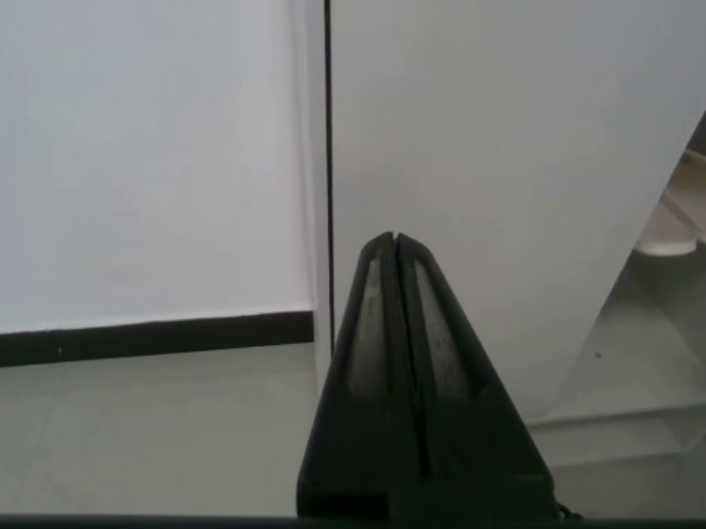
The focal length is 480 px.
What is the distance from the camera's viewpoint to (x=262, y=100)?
612 mm

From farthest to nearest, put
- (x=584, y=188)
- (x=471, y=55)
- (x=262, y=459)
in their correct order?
(x=262, y=459)
(x=584, y=188)
(x=471, y=55)

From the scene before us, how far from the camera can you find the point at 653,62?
306mm

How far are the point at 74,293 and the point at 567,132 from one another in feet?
2.49

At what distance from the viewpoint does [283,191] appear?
27.61 inches

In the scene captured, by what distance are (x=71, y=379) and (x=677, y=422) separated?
100.5 centimetres

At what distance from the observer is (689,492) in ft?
2.39

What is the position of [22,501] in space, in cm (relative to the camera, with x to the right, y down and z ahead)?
(-48.2, 34.7, 69.7)

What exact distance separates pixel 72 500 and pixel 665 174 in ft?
2.75

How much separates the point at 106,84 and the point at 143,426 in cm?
52.1

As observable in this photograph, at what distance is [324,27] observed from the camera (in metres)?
0.26

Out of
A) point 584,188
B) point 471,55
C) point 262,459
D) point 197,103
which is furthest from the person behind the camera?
point 262,459

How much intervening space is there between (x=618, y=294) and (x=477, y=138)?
0.59 meters

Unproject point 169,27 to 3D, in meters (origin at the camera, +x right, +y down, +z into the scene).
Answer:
(-0.207, -0.269, 0.547)

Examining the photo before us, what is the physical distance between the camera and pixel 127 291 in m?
0.79

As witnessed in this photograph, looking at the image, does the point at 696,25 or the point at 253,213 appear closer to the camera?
the point at 696,25

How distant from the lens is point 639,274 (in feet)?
2.67

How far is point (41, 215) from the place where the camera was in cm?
68.1

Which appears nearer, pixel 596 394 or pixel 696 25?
pixel 696 25

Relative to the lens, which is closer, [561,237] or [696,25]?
[696,25]

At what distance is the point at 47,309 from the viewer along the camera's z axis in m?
0.79

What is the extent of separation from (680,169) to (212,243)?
2.107 ft

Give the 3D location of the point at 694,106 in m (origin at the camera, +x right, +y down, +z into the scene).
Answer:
(0.238, -0.110, 0.333)
